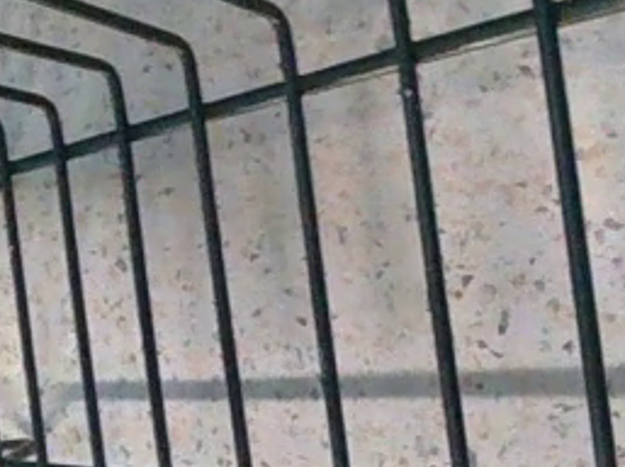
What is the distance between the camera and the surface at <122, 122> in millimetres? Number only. 237
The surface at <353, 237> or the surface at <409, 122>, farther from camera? surface at <353, 237>
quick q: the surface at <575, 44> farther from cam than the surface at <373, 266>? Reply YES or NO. NO.
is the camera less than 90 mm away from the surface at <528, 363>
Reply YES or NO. NO.
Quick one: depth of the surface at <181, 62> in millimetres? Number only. 235
